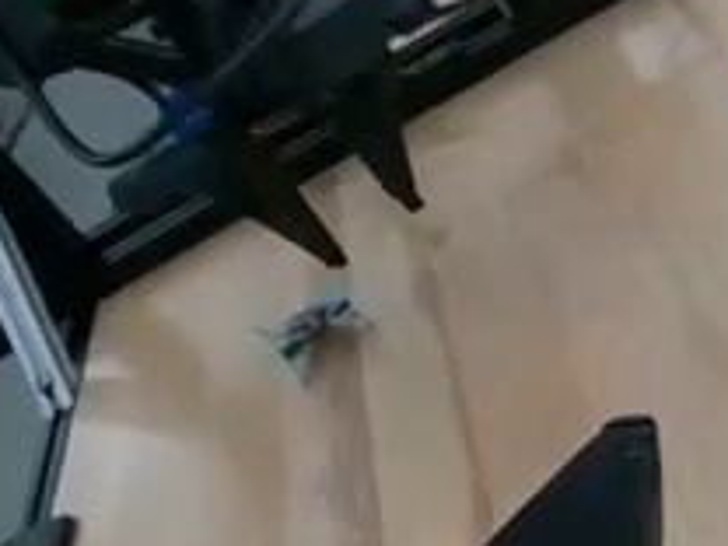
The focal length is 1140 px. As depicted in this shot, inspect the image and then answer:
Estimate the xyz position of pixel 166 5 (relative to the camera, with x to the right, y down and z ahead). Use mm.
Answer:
(-83, -118, 526)

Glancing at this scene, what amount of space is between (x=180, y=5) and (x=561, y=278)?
20.8cm

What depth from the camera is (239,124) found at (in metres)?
0.536

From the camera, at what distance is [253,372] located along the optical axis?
616 mm

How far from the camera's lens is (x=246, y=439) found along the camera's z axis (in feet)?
1.884

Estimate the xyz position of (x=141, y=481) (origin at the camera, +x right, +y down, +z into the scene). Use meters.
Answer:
(-0.106, 0.103, 0.598)

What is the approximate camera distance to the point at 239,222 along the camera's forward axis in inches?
30.57

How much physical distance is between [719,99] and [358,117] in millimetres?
183

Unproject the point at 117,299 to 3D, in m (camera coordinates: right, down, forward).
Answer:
(-0.155, 0.017, 0.789)

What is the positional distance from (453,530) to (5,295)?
1.288 feet

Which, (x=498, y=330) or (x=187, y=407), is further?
(x=187, y=407)

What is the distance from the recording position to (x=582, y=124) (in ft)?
2.031

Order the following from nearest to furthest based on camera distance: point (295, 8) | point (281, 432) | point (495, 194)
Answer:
point (295, 8) < point (281, 432) < point (495, 194)

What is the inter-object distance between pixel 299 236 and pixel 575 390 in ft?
0.564

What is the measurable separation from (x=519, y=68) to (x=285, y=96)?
0.778 ft

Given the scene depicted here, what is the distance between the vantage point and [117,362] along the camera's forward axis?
71.7 cm

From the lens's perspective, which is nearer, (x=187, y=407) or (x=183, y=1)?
(x=183, y=1)

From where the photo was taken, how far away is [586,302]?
499 mm

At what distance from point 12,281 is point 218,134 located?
263 mm

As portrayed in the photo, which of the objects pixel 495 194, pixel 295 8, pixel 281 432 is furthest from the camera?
pixel 495 194

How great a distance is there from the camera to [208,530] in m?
0.536

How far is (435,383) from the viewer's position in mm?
520

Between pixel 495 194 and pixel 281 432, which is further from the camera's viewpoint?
pixel 495 194
